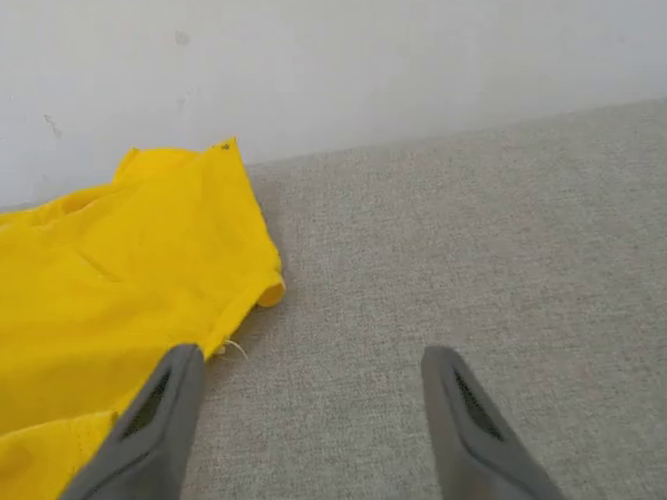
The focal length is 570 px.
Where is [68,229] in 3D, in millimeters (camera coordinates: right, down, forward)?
(-131, -10, 279)

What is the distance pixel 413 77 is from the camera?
0.43 m

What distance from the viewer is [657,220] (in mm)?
245

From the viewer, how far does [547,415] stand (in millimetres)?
178

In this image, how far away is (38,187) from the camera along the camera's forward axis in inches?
18.94

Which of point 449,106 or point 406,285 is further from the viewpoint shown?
point 449,106

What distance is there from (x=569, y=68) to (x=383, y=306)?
0.29 metres

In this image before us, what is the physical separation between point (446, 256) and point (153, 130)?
0.29m

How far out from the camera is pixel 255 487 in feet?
0.56

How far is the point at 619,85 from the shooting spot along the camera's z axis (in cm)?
43.5

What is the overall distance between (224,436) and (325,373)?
41 millimetres

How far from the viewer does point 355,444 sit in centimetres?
17.8

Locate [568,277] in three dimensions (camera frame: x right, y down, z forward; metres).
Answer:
(0.090, 0.011, 0.225)

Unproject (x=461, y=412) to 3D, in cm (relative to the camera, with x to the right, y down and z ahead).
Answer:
(2.0, 2.6, 9.1)

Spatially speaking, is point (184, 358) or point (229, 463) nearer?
point (184, 358)

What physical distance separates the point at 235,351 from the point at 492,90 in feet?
1.02

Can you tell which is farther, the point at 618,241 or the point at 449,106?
the point at 449,106

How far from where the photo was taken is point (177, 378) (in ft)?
0.30

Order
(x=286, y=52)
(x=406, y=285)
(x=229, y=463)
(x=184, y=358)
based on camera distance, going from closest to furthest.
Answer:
(x=184, y=358) → (x=229, y=463) → (x=406, y=285) → (x=286, y=52)

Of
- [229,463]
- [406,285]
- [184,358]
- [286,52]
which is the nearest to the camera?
[184,358]

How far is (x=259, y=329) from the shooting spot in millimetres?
222

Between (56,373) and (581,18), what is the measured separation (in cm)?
38.9

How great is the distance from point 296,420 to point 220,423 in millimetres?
26
